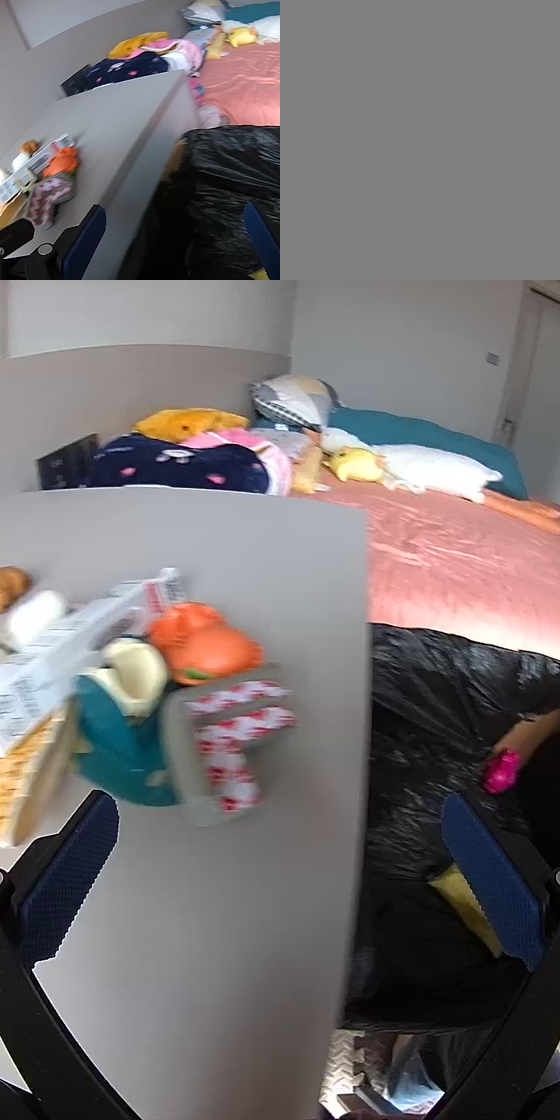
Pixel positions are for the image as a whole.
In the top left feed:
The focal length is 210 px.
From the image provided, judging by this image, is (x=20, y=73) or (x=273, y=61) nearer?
(x=20, y=73)

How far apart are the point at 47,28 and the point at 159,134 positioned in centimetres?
64.8

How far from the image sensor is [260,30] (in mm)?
1127

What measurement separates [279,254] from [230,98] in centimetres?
79.1

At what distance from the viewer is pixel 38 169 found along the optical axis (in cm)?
30.4

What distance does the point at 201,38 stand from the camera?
4.163ft

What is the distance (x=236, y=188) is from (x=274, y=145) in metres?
0.131

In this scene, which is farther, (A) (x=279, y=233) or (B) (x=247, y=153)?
(B) (x=247, y=153)

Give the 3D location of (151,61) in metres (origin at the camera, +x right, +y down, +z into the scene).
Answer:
(0.029, -0.257, 0.641)

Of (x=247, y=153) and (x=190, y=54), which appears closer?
(x=247, y=153)

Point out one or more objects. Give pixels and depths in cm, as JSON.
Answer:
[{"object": "bin", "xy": [259, 194], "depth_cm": 37.8}]

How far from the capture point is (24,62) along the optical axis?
0.593 m

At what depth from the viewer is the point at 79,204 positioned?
0.761 ft

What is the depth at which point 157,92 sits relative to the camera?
374 millimetres

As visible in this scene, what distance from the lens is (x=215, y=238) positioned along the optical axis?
38.1cm

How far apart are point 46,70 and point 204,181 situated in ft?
2.084

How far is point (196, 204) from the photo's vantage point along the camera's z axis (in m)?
0.392

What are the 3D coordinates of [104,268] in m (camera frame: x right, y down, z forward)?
(-0.049, 0.153, 0.216)
